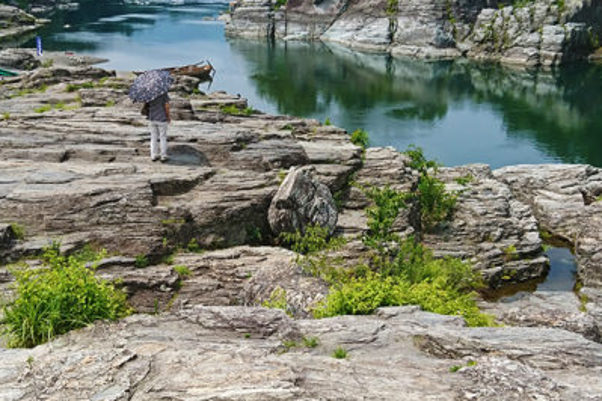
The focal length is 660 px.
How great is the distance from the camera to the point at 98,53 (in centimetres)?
7032

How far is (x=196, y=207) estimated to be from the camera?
16202mm

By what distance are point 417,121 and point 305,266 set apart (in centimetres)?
3687

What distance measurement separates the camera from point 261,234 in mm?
17392

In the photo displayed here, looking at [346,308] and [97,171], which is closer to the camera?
[346,308]

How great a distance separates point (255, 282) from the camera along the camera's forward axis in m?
14.3

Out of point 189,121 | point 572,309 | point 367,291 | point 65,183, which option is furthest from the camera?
point 189,121

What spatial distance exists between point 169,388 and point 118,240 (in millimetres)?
6986

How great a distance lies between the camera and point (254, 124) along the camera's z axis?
26135 millimetres

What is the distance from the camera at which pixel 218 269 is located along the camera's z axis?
1472cm

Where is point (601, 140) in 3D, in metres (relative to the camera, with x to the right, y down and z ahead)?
(20.07, -3.98, 45.67)

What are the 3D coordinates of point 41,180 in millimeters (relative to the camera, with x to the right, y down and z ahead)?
(-6462, -506, 16062)

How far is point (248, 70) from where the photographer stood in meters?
70.7

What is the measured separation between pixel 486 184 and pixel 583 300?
6804 mm

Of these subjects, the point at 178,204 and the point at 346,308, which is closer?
the point at 346,308

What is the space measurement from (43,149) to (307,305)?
9.98m

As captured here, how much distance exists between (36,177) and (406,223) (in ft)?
36.6

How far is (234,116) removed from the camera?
88.7 feet

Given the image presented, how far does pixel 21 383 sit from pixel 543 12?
8023 centimetres

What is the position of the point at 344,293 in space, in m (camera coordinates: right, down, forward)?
(0.85, 1.85, 13.18)

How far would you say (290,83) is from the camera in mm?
64520

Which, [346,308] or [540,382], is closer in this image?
[540,382]

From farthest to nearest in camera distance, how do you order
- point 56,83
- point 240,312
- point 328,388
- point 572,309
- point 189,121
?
point 56,83 → point 189,121 → point 572,309 → point 240,312 → point 328,388
